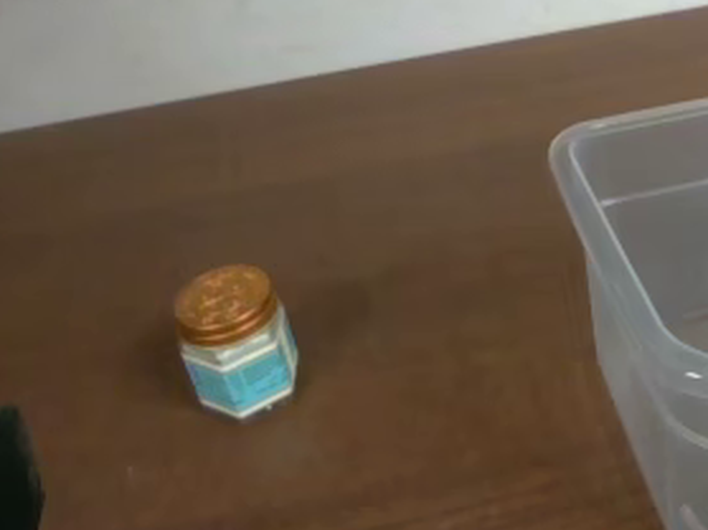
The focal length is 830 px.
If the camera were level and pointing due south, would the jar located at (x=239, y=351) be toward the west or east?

east

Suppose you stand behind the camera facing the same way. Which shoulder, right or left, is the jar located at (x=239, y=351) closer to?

left

